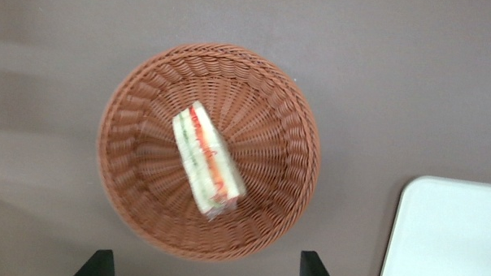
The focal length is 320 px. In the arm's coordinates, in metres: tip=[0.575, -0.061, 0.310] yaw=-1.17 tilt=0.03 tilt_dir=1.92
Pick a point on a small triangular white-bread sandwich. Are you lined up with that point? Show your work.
Small triangular white-bread sandwich: pixel (206, 161)
Where the gripper would land: (226, 172)
Offset right in the picture ≈ -0.022 m
Offset up in the picture ≈ 0.010 m
Picture right, in the arm's axes = (cos(yaw), sin(yaw)) = (cos(-1.17), sin(-1.17)) = (0.390, -0.921)
Picture up, in the arm's axes = (-sin(yaw), cos(yaw)) = (0.921, 0.390)
Move = offset right * picture right + offset up * picture up = -0.022 * (0.390, -0.921) + 0.010 * (0.921, 0.390) = (0.001, 0.024) m
Target = tip + move = (0.575, -0.061) + (0.001, 0.024) = (0.576, -0.037) m
Length of the move = sqrt(0.001^2 + 0.024^2) = 0.024 m
Lined up (within 0.02 m)? 0.024 >= 0.02, so no
